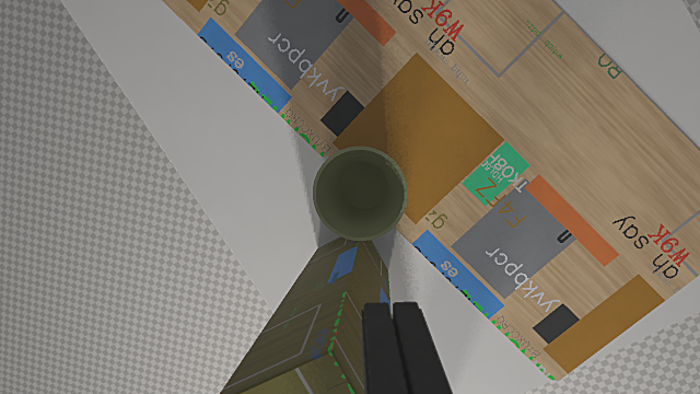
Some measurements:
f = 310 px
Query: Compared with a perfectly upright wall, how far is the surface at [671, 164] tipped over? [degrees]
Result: 90°
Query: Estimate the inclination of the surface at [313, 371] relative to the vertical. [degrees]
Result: 90°
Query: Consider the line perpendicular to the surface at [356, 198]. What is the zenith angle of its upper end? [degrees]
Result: 1°
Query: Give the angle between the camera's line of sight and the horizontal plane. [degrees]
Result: 80°
